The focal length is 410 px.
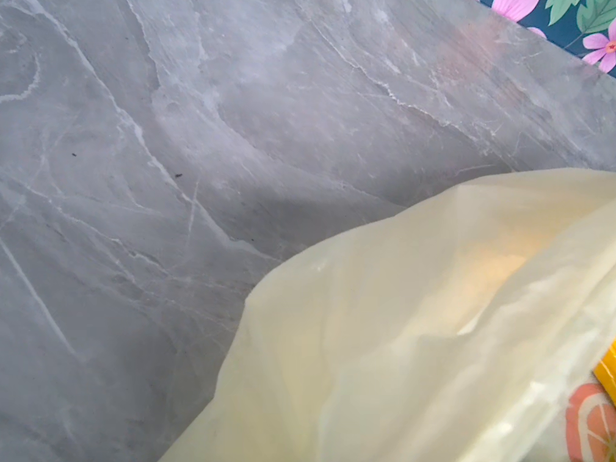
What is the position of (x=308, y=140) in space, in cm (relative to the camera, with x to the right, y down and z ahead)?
(0.0, -4.7, 24.2)

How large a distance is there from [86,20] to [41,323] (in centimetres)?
14.8

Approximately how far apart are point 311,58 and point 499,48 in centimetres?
19.3

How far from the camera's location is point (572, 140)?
1.150 feet

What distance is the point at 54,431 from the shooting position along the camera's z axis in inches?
5.59

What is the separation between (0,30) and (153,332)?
151mm

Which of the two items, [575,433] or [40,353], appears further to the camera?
[575,433]

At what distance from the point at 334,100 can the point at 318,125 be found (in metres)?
0.02

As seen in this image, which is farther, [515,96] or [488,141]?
[515,96]

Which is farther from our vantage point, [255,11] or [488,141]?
[488,141]

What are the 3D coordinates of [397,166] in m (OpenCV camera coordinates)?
(0.056, -0.036, 0.259)

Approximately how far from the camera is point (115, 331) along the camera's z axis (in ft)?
0.54

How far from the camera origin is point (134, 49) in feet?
0.74

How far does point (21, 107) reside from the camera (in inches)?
7.48

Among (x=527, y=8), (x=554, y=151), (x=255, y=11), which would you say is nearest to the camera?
(x=255, y=11)

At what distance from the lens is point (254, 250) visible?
0.20 metres

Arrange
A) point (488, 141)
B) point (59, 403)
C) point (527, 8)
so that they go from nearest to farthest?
point (59, 403) < point (488, 141) < point (527, 8)

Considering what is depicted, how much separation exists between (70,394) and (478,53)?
0.36m

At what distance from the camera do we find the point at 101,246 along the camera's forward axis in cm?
17.6

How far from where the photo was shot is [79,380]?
15.1 centimetres

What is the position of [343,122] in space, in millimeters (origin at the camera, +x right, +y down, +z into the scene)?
(22, -60, 258)

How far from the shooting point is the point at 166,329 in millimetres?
170

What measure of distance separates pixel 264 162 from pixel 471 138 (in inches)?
6.37
